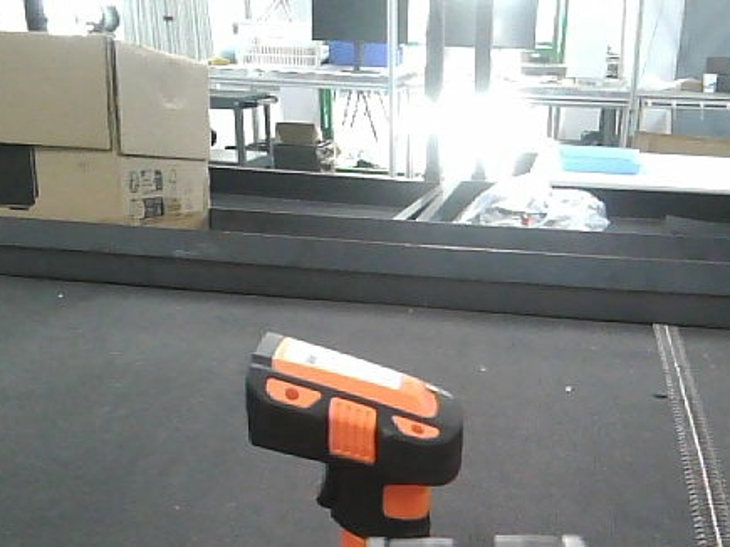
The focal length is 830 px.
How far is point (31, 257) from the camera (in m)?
1.070
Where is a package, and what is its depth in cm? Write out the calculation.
Position in the image: (56, 126)
Edges: (68, 218), (75, 37)
Apparent size = sqrt((75 - 68)^2 + (218 - 37)^2) = 181 px
Real size: about 21.8 cm
Depth = focal length * real size / apparent size = 830 * 21.8 / 181 = 100.0 cm
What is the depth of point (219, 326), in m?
0.942
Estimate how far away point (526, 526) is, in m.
0.591
